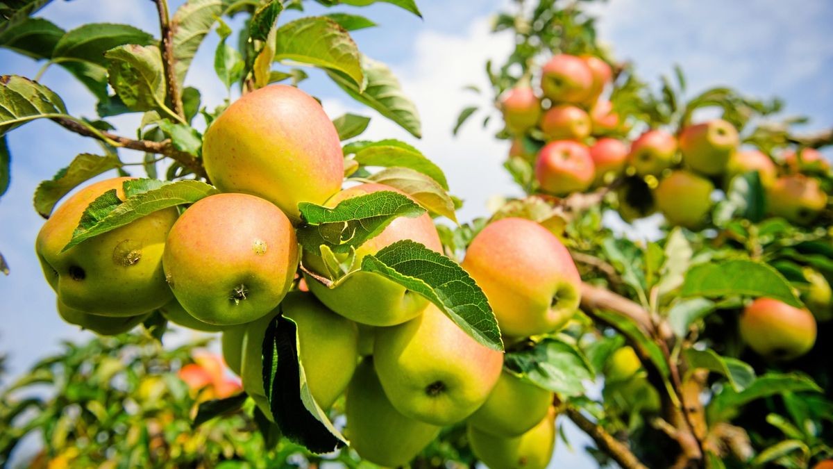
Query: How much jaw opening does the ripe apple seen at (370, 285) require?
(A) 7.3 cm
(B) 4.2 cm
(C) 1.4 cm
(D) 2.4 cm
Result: (A)
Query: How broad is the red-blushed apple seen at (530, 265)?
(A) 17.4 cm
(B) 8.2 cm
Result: (B)
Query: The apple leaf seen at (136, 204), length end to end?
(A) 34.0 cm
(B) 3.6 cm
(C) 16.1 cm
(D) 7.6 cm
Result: (D)
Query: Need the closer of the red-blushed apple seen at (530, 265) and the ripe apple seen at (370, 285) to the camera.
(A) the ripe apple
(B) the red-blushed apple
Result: (A)
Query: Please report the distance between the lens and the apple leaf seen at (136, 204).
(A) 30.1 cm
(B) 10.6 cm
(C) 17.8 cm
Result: (A)
